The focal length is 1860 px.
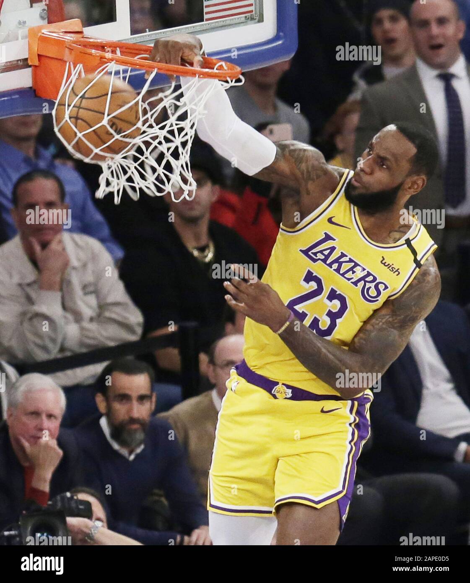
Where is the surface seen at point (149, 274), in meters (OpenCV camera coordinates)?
(-0.47, -0.10, 10.15)

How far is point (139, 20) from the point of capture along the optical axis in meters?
7.75

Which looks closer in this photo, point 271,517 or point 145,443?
point 271,517

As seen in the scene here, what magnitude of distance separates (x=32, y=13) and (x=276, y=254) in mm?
1305

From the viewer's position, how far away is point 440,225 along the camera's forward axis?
11.0 meters

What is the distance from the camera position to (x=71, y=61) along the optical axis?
6.34 metres

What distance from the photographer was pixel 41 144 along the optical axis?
10.4 metres

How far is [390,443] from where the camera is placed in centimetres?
1026

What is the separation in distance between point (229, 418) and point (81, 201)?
3.31 metres

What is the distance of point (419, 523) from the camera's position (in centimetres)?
1006

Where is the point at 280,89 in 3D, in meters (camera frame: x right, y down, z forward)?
(0.28, -1.25, 11.52)

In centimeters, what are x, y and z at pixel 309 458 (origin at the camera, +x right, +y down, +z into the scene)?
(27, 61, 679)

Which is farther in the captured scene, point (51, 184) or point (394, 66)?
point (394, 66)

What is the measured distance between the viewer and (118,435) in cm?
952

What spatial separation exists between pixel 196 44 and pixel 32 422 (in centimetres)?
339

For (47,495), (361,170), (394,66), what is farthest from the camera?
(394,66)

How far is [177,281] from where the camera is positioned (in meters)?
10.2

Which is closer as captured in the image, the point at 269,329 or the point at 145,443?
the point at 269,329

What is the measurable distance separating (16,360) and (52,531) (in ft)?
3.59

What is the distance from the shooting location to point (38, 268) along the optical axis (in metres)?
9.70

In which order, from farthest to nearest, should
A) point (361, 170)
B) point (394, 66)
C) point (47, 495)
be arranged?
1. point (394, 66)
2. point (47, 495)
3. point (361, 170)

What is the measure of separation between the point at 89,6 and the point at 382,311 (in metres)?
1.81

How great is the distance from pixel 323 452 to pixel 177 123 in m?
1.32
